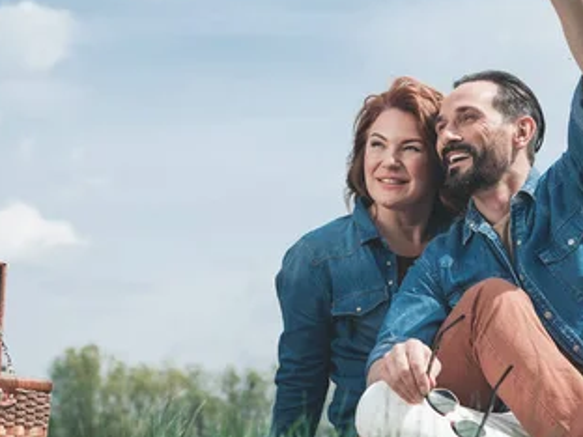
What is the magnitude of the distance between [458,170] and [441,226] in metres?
0.78

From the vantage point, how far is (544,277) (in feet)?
14.0

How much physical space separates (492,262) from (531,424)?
3.08 feet

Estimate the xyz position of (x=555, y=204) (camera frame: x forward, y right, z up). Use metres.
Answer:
(4.33, 1.02, 0.05)

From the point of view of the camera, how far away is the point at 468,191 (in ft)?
14.8

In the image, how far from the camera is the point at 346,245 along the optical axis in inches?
211

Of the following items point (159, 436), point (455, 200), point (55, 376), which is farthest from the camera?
point (55, 376)

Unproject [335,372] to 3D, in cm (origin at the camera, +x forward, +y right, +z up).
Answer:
(552, 22, -75)

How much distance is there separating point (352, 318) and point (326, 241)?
394 mm

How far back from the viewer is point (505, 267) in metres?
4.36

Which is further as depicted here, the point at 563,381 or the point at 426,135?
the point at 426,135

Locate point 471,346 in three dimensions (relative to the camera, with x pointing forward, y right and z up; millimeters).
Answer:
(3865, 621, -441)

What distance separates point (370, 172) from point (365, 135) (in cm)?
41

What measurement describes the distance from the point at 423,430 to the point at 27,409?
13.3 ft

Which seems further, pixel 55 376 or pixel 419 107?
pixel 55 376

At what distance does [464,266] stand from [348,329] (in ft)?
3.75

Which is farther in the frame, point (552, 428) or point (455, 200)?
point (455, 200)

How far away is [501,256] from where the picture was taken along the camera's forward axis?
4358 mm

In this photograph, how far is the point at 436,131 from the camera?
495cm

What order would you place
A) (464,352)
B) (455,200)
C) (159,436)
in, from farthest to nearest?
(455,200) → (464,352) → (159,436)

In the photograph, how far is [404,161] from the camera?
5.07 meters

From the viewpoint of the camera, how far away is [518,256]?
4.32m

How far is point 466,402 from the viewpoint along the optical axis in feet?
13.1
